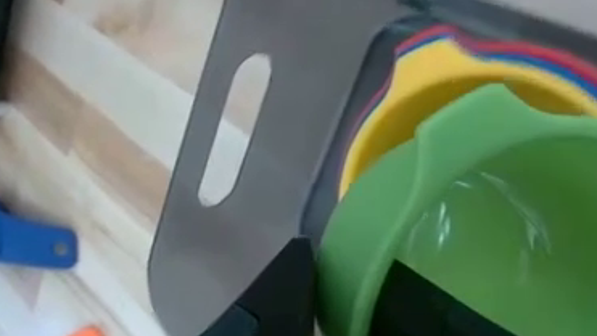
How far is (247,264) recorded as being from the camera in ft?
0.858

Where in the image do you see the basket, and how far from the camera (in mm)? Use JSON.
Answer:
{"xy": [238, 211], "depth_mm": 262}

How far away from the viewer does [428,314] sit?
0.233ft

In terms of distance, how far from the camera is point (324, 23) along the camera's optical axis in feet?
0.739

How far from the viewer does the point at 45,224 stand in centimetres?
34.9

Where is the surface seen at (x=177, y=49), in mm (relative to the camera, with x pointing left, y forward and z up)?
(64, 274, 63)

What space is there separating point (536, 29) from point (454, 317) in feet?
0.471

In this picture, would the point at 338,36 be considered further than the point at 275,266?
Yes

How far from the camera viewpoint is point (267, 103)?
0.805ft

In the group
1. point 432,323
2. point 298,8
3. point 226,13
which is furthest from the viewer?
point 226,13

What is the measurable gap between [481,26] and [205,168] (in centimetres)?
15.0

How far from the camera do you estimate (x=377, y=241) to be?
0.082 metres

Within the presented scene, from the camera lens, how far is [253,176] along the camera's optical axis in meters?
0.254

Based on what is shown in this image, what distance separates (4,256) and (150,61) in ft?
0.613

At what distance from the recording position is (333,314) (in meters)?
0.085

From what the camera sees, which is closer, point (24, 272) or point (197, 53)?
point (197, 53)

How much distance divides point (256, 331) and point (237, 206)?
0.199 meters

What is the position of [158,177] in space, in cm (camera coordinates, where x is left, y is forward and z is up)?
(7.9, 29.2, -0.5)
